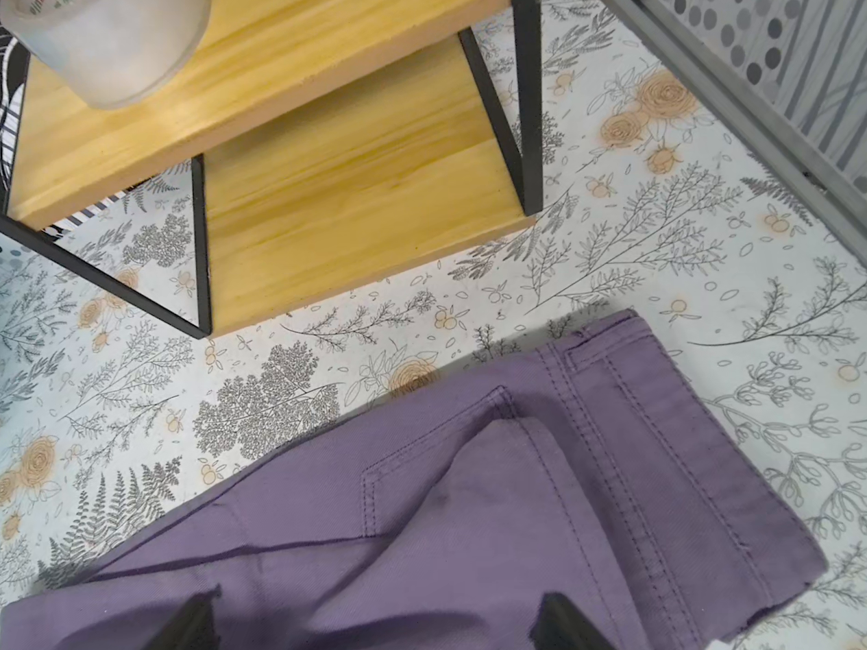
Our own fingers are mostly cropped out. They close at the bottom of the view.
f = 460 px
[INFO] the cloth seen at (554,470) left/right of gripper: right
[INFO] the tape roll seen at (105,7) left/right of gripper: left
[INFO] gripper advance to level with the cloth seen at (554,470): 13 cm
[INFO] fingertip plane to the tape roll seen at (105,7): 20 cm
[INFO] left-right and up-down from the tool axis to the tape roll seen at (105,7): left: 13 cm and up: 13 cm
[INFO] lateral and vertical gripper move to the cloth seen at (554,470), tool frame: right: 9 cm and down: 7 cm
